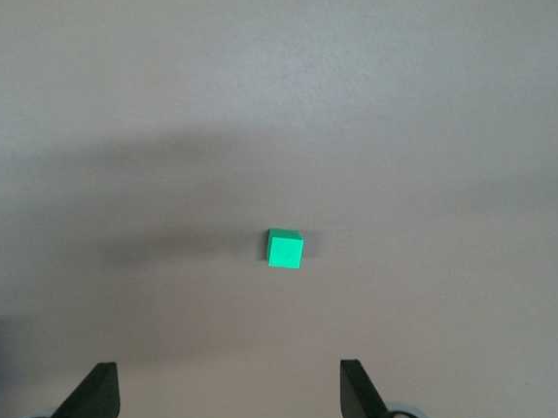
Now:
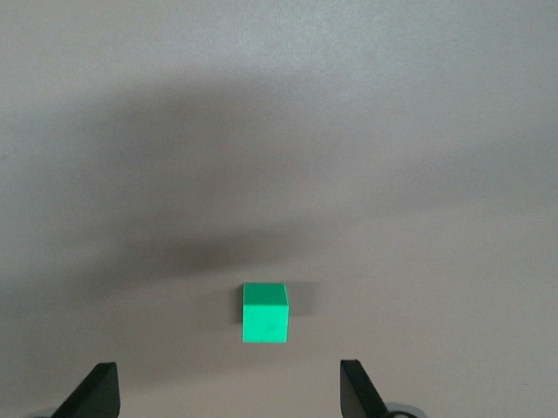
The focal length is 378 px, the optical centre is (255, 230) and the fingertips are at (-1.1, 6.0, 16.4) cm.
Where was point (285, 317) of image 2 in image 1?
[300, 248]
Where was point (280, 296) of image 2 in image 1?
[296, 235]
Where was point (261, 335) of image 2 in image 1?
[281, 261]
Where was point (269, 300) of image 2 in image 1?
[289, 237]
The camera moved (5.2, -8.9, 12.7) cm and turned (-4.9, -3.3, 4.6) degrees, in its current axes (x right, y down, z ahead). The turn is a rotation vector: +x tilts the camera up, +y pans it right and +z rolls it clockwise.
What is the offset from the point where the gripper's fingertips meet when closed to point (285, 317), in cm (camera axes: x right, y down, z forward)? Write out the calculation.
Same point in image 1: (300, 248)
Lens distortion: small
Without the rotation = (300, 248) rotated by (4.9, 3.3, -4.6) degrees = (322, 211)
Disparity in y = 211 - 317 = -106 px
Pixels from centre = 211 - 230 = -19 px
Depth = (focal length * move down - pixels from centre * move ahead) / disparity = (378 * (-8.9) - (-19) * 12.7) / (-106) = (-3364.2 - (-241.3)) / (-106) = -3122.9 / (-106) = 29.5 cm
Right of the camera = (x - centre x) * depth / focal length = (285 - 255) * 29.5 / 378 = 2.3 cm
Down from the camera = (y - centre y) * depth / focal length = (317 - 230) * 29.5 / 378 = 6.8 cm
From the fingertips = (right, down, depth) - fingertips = (2.3, 6.8, 29.5) - (-1.1, 6.0, 16.4) = (3.4, 0.8, 13.1) cm
Between the fingers? no
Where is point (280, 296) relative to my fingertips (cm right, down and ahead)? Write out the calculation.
Same point in image 1: (296, 235)
Lens distortion: small
Without the rotation = (296, 235) rotated by (4.9, 3.3, -4.6) degrees = (317, 198)
Disparity in y = 198 - 296 = -98 px
Pixels from centre = 198 - 230 = -32 px
Depth = (focal length * move down - pixels from centre * move ahead) / disparity = (378 * (-8.9) - (-32) * 12.7) / (-98) = (-3364.2 - (-406.4)) / (-98) = -2957.8 / (-98) = 30.2 cm
Right of the camera = (x - centre x) * depth / focal length = (280 - 255) * 30.2 / 378 = 2.0 cm
Down from the camera = (y - centre y) * depth / focal length = (296 - 230) * 30.2 / 378 = 5.3 cm
From the fingertips = (right, down, depth) - fingertips = (2.0, 5.3, 30.2) - (-1.1, 6.0, 16.4) = (3.1, -0.7, 13.8) cm
Between the fingers? no
